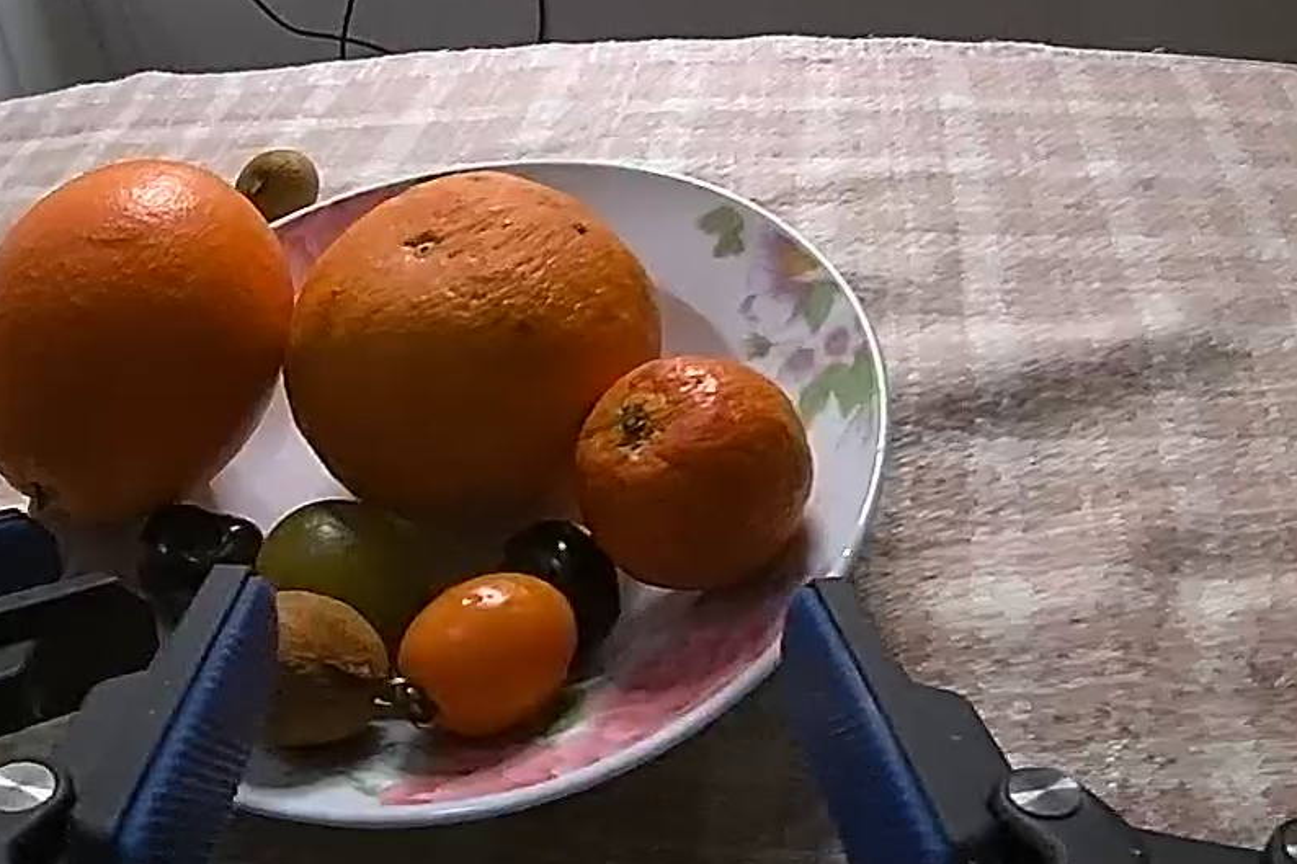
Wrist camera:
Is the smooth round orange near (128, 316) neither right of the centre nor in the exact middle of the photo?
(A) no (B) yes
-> B
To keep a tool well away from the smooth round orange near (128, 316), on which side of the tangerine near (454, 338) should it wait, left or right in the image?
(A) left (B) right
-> B
